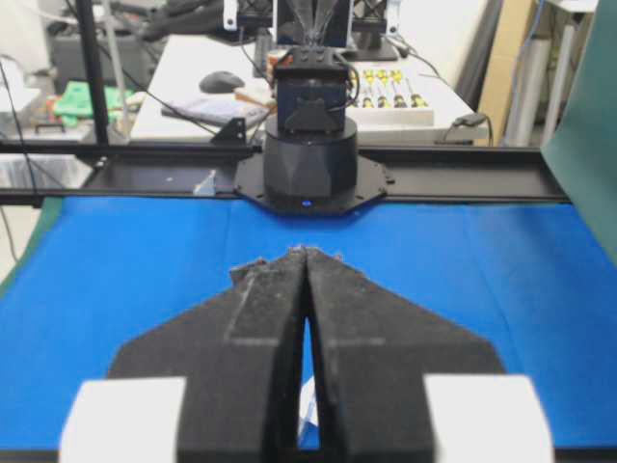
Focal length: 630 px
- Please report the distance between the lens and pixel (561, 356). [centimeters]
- 54.8 cm
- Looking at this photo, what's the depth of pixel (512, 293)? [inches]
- 24.4 in
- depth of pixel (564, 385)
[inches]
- 20.3 in
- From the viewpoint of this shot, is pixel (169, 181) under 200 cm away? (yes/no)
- yes
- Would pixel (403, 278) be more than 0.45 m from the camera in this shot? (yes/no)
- yes
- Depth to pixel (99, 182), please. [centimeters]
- 79.9 cm
